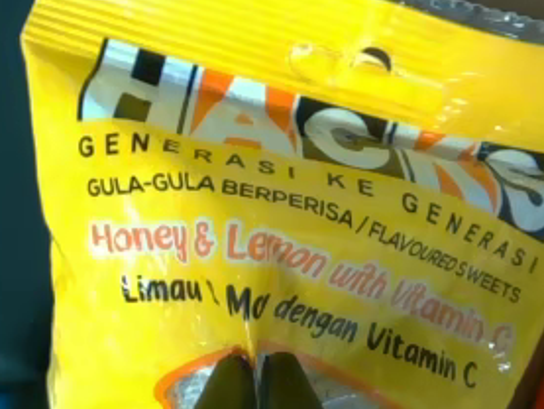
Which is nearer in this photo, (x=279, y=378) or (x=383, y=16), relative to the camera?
(x=279, y=378)

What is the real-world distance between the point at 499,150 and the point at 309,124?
0.037 meters

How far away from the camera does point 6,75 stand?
8.46 inches

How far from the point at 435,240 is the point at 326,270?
2.1 centimetres

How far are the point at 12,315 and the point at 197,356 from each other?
0.264 ft

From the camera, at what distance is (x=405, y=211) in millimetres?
113

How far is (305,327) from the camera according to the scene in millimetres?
104

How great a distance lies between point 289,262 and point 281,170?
0.016 m

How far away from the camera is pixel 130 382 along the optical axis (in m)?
0.105

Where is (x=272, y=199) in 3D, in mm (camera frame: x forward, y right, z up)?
(108, 0, 1)

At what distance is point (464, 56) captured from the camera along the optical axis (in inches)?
4.50

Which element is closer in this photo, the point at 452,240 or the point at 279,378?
the point at 279,378

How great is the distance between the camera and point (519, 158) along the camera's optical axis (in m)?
0.121

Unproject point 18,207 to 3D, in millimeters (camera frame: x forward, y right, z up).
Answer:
(182, -73, -1)

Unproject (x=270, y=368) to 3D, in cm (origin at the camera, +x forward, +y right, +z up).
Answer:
(8.7, 0.0, -2.2)

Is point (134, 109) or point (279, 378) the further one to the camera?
point (134, 109)

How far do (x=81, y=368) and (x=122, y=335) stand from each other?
0.010 meters

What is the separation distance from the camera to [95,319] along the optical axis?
0.350 ft

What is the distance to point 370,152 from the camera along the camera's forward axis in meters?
0.114

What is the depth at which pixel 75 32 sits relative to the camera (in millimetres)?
109
